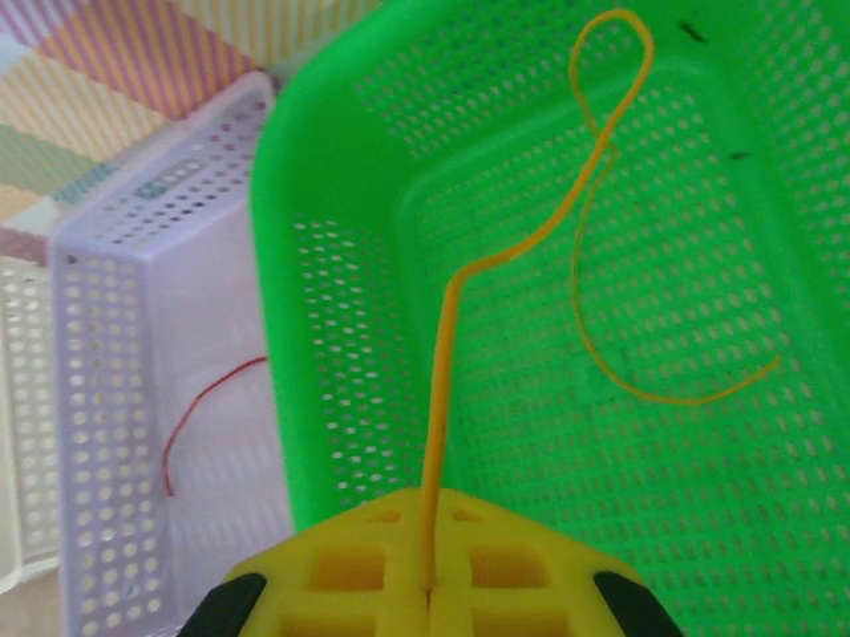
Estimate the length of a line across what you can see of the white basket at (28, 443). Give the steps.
Real size ≈ 27.8 cm
Edges: (29, 263), (29, 577)
Apparent size = 577 − 263 = 314 px
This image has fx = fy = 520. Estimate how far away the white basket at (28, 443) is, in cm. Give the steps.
Distance from the camera = focal length × real size ÷ apparent size = 520 × 27.8 ÷ 314 = 46.0 cm
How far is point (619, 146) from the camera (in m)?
0.276
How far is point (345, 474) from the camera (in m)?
0.253
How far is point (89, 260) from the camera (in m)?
0.437
